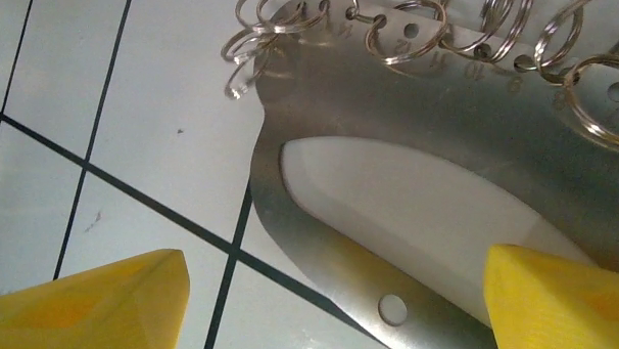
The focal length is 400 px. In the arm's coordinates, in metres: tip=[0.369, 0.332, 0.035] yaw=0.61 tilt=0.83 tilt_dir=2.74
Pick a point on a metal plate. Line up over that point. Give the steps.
Metal plate: pixel (477, 115)
Spot straight below the gripper: (371, 258)
Gap right in the picture ≈ 0.031 m
Gap up in the picture ≈ 0.036 m
Picture right, in the arm's axes = (cos(yaw), sin(yaw)) = (cos(0.61), sin(0.61)) = (0.820, 0.573)
Picture up, in the arm's axes = (-sin(yaw), cos(yaw)) = (-0.573, 0.820)
Move = gap right × picture right + gap up × picture up = 0.031 × (0.820, 0.573) + 0.036 × (-0.573, 0.820) = (0.005, 0.047) m
New position = tip + move = (0.369, 0.332) + (0.005, 0.047) = (0.374, 0.379) m
Length of the move = √(0.005² + 0.047²) = 0.047 m
Lined up already (within 0.02 m)? 0.047 ≥ 0.02, so no
